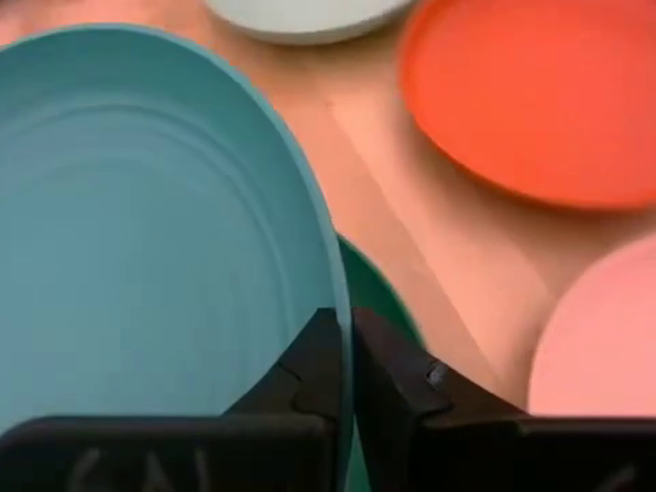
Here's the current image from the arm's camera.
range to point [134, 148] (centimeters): 15.1
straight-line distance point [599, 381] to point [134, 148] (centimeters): 21.7
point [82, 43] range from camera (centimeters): 14.4
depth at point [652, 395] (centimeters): 20.3
